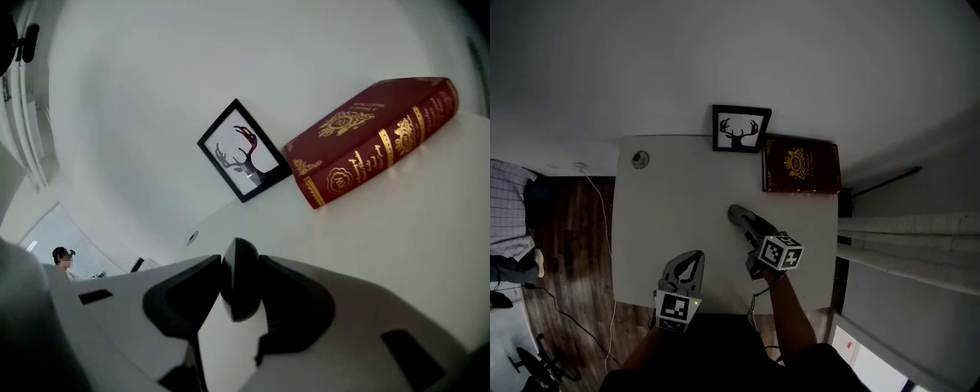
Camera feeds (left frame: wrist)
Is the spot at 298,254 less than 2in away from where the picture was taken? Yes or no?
No.

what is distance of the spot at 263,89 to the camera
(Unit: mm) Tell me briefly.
Measured from the camera, the spot at 263,89 is 219mm away.

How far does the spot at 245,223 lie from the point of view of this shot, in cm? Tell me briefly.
The estimated depth of the spot at 245,223 from the camera is 26.3cm.

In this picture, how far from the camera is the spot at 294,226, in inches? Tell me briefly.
The spot at 294,226 lies at roughly 6.5in from the camera.

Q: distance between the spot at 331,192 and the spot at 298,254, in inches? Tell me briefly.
The straight-line distance between the spot at 331,192 and the spot at 298,254 is 3.1in.

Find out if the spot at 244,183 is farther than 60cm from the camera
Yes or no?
No.

